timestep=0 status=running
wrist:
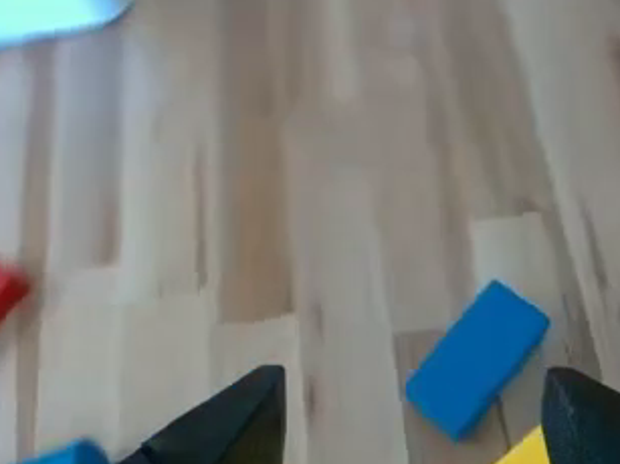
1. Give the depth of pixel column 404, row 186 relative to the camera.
32.6 centimetres
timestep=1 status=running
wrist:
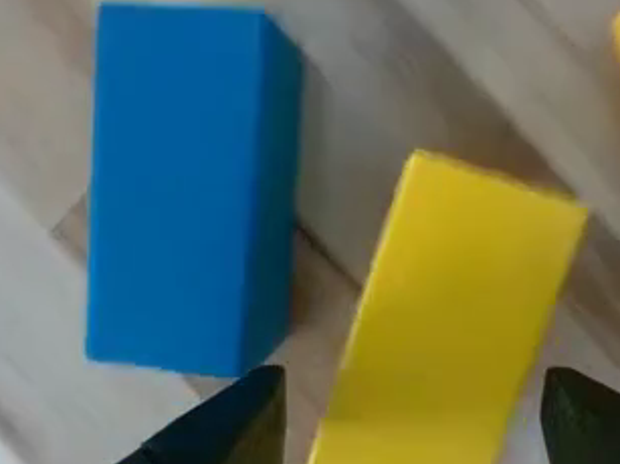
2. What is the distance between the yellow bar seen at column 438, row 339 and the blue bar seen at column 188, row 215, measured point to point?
4.5 centimetres
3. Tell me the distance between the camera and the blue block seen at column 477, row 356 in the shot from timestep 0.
25.3 centimetres
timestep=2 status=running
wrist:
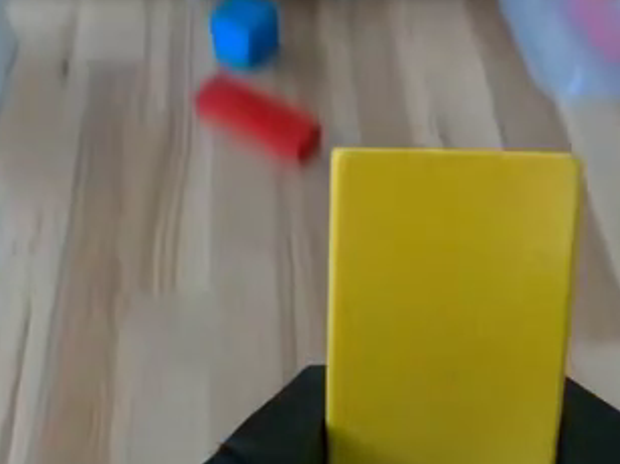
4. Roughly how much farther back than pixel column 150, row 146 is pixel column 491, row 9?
7.0 centimetres
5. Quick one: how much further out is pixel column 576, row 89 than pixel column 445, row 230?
33.3 centimetres
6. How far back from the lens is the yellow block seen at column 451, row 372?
8.0 centimetres
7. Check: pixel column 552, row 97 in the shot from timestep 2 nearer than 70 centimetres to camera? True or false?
true
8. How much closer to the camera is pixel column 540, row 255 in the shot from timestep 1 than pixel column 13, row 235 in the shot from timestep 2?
26.1 centimetres
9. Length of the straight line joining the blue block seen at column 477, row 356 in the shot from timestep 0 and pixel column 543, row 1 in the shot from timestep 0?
20.9 centimetres
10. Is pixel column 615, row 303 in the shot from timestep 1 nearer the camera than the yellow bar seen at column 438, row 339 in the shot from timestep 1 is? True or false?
false
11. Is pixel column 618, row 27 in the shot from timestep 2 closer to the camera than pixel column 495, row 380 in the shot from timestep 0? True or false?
false
